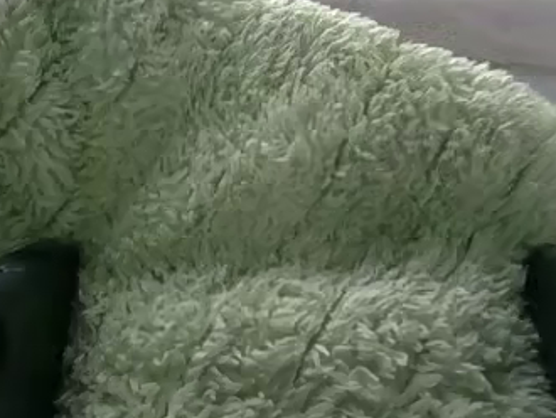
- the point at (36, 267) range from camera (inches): 3
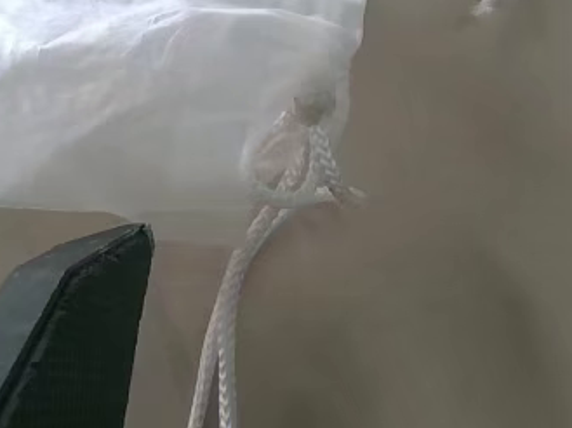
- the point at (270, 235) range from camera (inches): 5
